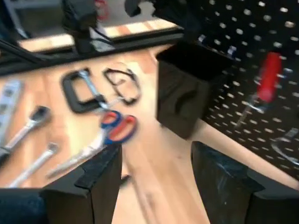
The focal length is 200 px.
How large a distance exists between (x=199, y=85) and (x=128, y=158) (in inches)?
7.44

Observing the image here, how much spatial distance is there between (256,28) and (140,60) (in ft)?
1.198

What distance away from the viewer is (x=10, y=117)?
1.389 feet

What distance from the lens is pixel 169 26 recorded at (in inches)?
28.99

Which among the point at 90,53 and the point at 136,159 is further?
the point at 90,53

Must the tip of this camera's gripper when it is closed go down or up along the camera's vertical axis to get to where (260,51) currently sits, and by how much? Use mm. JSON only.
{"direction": "up", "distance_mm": 104}

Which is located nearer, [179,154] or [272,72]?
[272,72]

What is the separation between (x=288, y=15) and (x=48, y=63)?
546 millimetres

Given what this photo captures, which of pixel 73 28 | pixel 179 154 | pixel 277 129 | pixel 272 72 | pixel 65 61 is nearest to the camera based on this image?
pixel 272 72

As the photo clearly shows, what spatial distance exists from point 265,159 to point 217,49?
226 millimetres

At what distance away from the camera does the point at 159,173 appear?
0.362 meters

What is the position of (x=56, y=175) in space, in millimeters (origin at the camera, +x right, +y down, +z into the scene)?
(-165, 114, 346)

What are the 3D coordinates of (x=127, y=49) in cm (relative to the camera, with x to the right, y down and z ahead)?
(-7.0, -19.5, 62.5)

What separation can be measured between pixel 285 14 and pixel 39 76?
542 mm

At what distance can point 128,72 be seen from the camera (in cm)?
55.6

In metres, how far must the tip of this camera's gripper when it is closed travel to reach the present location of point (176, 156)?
0.290

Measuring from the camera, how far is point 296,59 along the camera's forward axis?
10.49 inches

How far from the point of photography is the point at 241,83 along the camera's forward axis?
1.094ft

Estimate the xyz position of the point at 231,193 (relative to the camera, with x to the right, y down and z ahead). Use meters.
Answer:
(0.028, 0.027, 0.069)

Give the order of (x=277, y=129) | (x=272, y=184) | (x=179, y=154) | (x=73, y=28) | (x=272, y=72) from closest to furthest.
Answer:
(x=272, y=184), (x=272, y=72), (x=277, y=129), (x=179, y=154), (x=73, y=28)

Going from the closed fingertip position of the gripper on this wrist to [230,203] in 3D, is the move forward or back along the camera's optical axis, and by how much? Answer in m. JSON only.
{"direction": "back", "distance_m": 0.040}

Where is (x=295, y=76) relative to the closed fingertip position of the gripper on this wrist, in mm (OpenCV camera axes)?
(188, -67, 166)

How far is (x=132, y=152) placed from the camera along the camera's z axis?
38.8 cm

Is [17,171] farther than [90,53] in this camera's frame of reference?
No

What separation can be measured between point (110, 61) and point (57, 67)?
0.153 metres

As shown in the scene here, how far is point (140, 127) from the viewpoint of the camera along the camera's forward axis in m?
0.429

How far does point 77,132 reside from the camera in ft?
1.352
